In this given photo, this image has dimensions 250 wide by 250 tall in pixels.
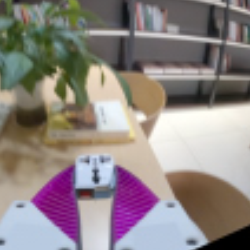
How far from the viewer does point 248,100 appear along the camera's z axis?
2618 millimetres

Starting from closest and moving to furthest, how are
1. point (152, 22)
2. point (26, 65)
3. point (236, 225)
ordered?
1. point (26, 65)
2. point (236, 225)
3. point (152, 22)

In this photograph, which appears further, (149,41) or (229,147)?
(149,41)

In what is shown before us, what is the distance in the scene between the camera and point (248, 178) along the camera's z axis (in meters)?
1.41

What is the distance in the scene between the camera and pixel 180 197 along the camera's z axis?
515mm

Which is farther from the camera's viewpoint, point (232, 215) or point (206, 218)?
point (206, 218)

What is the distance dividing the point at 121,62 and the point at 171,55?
607 mm

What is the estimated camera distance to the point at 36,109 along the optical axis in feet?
1.73

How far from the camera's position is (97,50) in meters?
2.01

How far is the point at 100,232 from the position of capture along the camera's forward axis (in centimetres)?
31.7

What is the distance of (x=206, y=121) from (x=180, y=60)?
78.2 centimetres

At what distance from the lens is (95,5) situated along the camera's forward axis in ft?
5.76

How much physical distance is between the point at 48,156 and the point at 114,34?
149.5 centimetres

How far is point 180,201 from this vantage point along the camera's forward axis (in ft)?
1.69

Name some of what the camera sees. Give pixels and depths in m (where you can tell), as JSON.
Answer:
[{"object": "leafy potted plant", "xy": [36, 52], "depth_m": 0.306}, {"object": "long wooden counter", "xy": [5, 173], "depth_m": 0.385}, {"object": "charger", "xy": [97, 173]}]

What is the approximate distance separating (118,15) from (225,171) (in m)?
1.75

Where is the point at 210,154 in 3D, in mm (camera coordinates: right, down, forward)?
(748, 279, 1668)

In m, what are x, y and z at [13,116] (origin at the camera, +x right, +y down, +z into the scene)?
(-0.335, -0.015, 0.559)
